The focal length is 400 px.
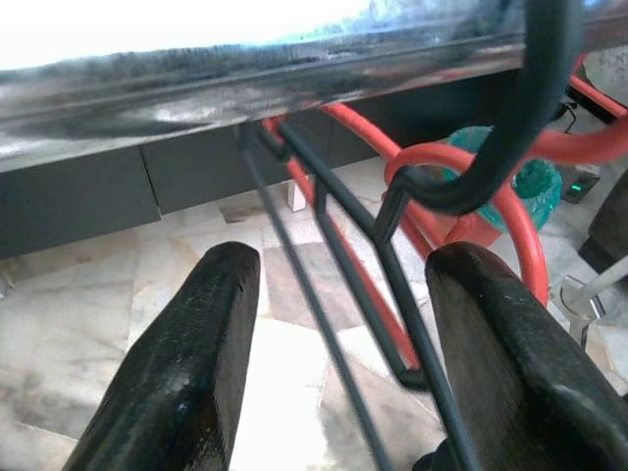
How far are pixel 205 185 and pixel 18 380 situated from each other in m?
0.545

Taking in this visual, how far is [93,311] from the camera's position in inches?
34.92

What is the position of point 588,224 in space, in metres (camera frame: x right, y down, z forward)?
(0.864, -0.033, 1.251)

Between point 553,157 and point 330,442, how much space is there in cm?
79.0

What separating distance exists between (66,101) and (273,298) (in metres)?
0.911

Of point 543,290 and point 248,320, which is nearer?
point 248,320

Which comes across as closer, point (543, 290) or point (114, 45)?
point (114, 45)

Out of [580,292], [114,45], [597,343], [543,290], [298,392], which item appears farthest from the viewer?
[597,343]

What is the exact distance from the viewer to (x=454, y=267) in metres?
0.087

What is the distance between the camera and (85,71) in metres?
0.064

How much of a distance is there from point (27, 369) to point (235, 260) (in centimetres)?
96.2

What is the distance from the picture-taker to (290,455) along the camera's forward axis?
756 millimetres

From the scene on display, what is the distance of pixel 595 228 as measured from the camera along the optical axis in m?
1.073

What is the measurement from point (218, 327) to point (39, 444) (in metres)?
0.912

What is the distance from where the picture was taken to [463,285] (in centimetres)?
8.0

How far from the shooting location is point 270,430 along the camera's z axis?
30.68 inches

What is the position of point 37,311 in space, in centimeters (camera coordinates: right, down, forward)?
(-62.9, 17.3, 87.3)

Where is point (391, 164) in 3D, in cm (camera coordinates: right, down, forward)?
(3.5, -3.4, 19.2)

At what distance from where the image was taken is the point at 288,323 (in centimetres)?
92.2

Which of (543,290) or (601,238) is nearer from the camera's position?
(543,290)

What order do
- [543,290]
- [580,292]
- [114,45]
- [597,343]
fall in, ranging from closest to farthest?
[114,45] < [543,290] < [580,292] < [597,343]

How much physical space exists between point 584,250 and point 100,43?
1.348m

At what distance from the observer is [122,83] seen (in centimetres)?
6.8
